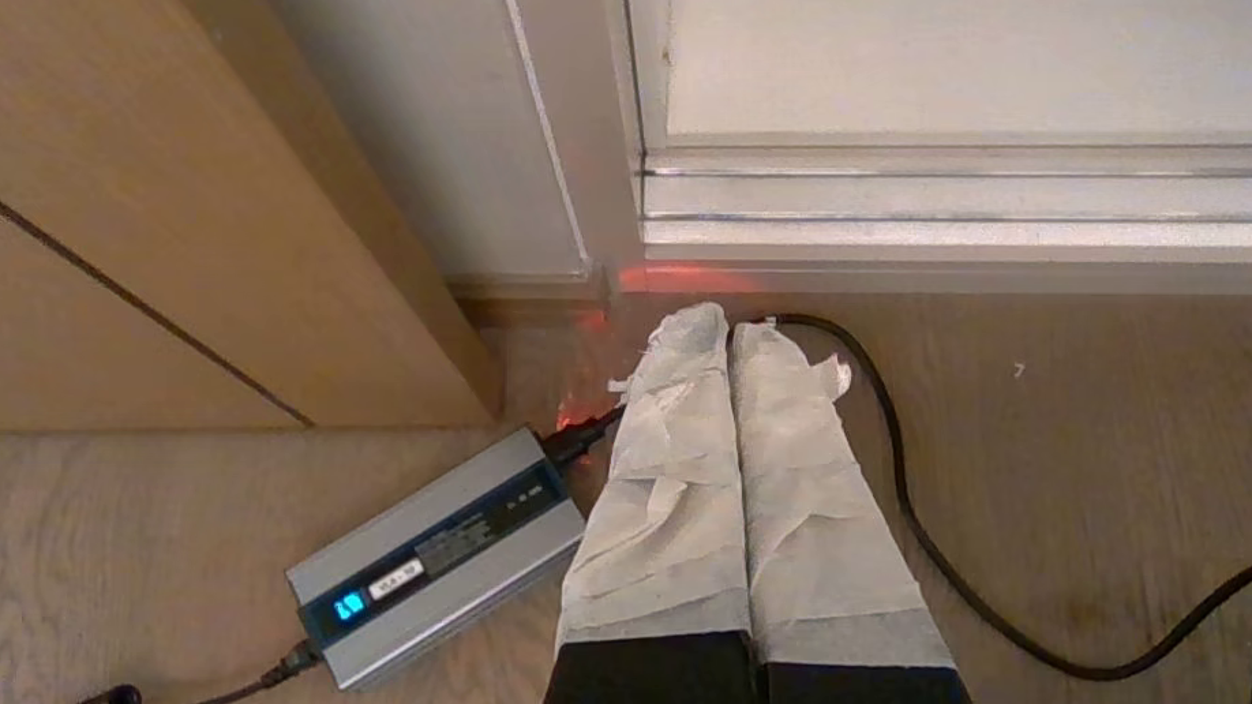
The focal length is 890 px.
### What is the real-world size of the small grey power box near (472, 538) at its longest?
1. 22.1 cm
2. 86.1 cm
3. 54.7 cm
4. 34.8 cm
1

